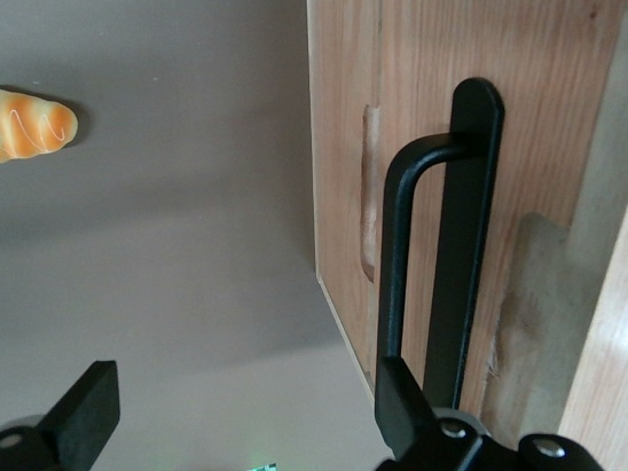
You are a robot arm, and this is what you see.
How far forward, along the gripper's axis, is the shut drawer at <460, 59> from the tips of the jaws?
[1] 1.1 centimetres [2] 2.2 centimetres
2
The shut drawer at <460, 59> sideways from the fingers: how far?
[1] 8.1 centimetres to the right [2] 8.1 centimetres to the left
1
